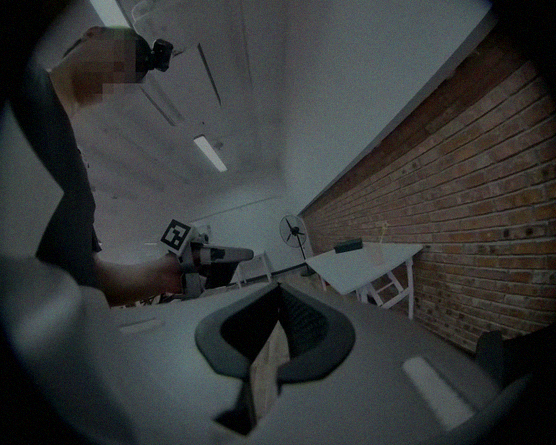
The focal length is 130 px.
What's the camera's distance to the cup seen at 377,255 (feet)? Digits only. 2.0
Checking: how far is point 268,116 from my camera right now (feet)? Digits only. 6.6
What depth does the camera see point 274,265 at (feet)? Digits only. 11.5
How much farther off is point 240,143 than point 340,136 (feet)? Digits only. 5.7
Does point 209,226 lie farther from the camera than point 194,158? yes
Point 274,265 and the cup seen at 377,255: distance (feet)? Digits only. 10.4
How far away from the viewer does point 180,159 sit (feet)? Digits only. 8.5
